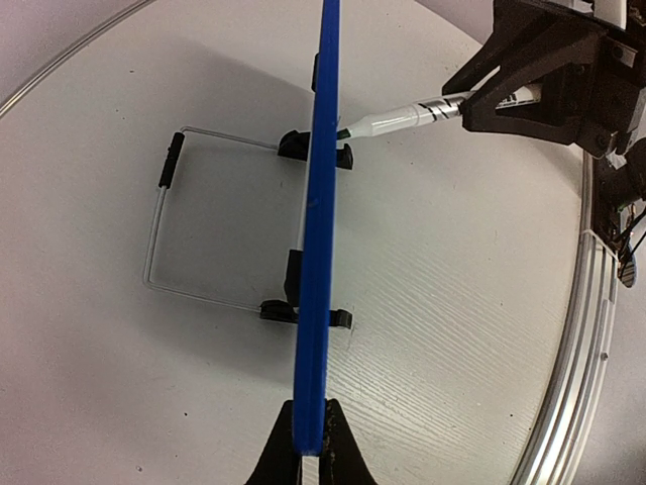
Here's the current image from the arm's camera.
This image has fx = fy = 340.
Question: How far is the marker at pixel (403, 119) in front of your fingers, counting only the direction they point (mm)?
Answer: 69 millimetres.

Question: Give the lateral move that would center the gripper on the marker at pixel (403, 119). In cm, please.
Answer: Right 3.4 centimetres.

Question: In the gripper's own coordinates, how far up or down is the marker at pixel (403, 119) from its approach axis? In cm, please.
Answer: Up 7.4 centimetres.

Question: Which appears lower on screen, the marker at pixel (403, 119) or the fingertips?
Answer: The fingertips.

